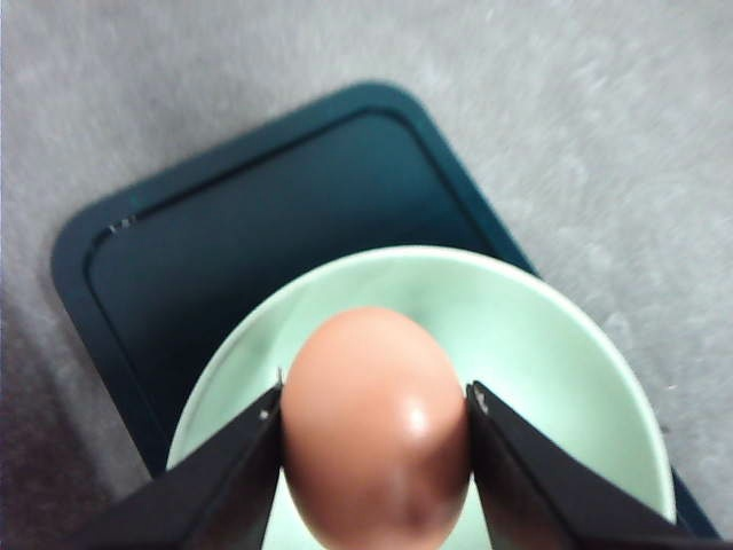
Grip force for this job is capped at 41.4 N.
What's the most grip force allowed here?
The grip force is capped at 41.4 N.
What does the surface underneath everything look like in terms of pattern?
Mottled, speckled grey
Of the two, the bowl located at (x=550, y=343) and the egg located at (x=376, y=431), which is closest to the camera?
The egg.
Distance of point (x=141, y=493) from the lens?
8.1 centimeters.
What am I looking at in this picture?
A gripper's dark fingers hold a brownish egg-like object above a pale green bowl, with a dark rounded-corner tray beneath it on a grey surface.
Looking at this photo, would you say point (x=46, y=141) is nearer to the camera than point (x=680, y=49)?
Yes.
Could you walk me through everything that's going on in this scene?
A gripper with two dark fingers is holding a smooth, brownish-orange egg-shaped object over a pale green bowl. The bowl overlaps a dark, flat tray-like object with rounded corners. Everything sits on a mottled grey surface.
